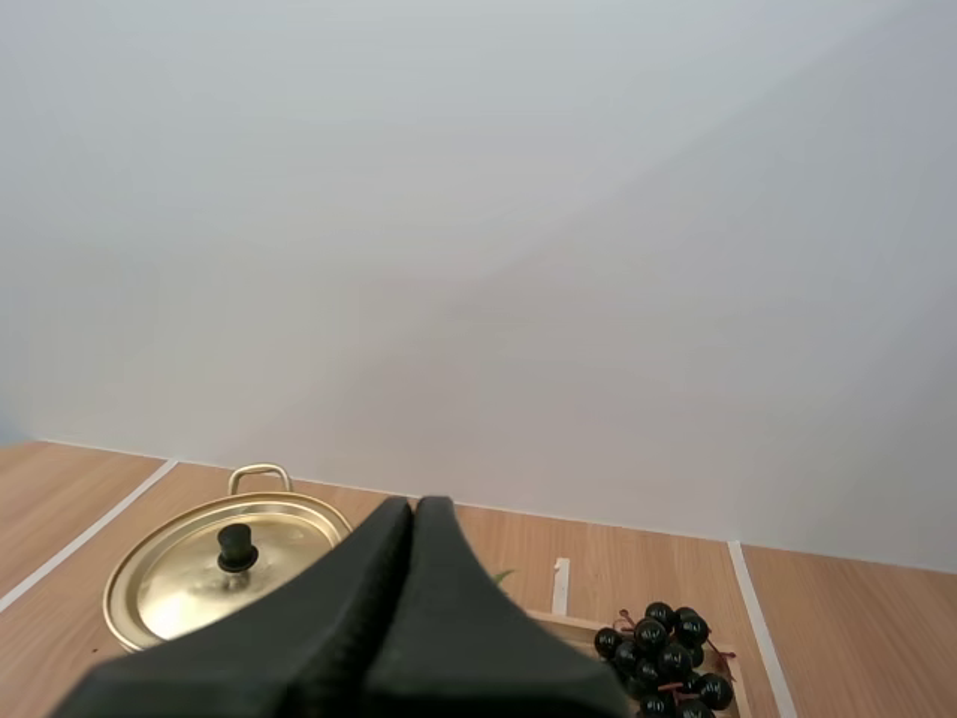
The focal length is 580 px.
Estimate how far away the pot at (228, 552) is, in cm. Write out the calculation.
Real size ≈ 16.1 cm
Opposite edges: (115, 633), (303, 495)
Size in pixels = √((303 − 115)² + (633 − 495)²) = 233 px
Depth = focal length × real size / size in pixels = 580 × 16.1 / 233 = 40.1 cm
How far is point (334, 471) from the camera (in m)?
0.625
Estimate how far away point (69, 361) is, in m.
0.632
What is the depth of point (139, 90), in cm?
48.7
